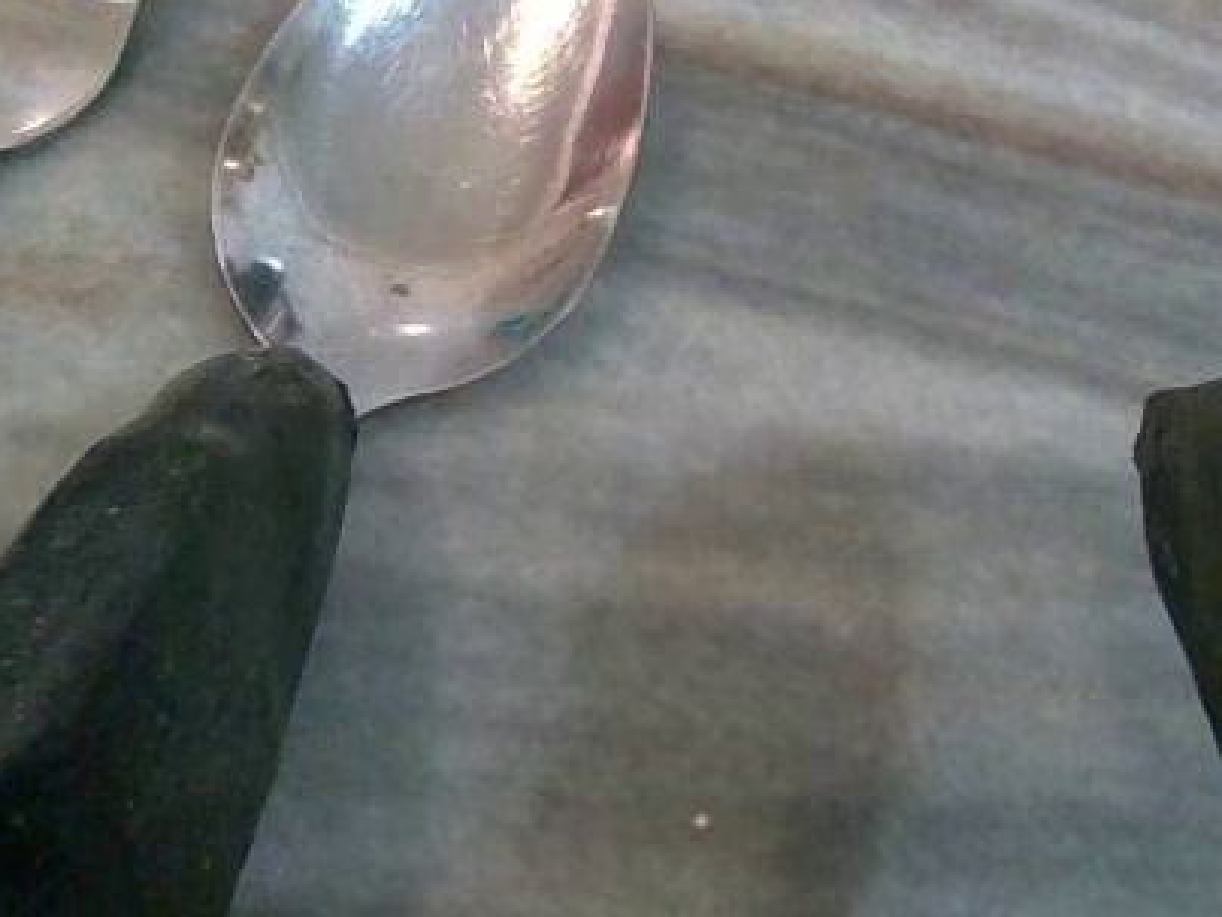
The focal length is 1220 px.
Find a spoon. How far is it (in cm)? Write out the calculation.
Position in the image: (443, 122)
Endpoints: (299, 3), (613, 231)
Size in the image = √((613 - 299)² + (231 - 3)²) = 388 px
Physical size ≈ 4.0 cm
Distance from the camera = focal length × physical size / size in the image = 1220 × 4.0 / 388 = 12.6 cm
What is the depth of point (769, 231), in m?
0.14
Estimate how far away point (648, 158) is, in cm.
13.7
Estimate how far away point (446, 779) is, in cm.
9.6
